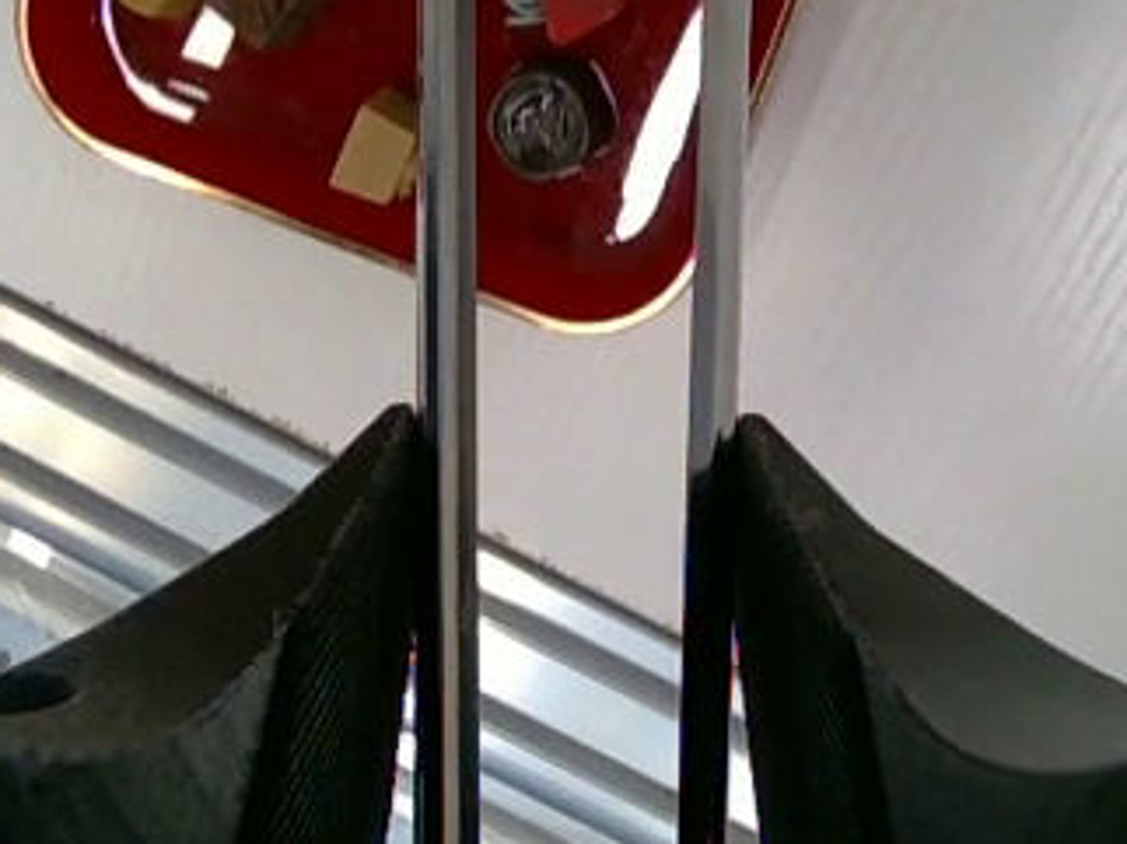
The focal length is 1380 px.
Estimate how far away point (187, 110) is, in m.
0.328
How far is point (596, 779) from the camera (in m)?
0.369
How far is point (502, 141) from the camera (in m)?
0.305
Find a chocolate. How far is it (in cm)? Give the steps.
Pixel: (551, 117)
Edges: (495, 146), (608, 90)
Apparent size = √((608 − 495)² + (146 − 90)²) = 126 px
Physical size ≈ 2.8 cm
Distance = focal length × physical size / apparent size = 1380 × 2.8 / 126 = 30.7 cm
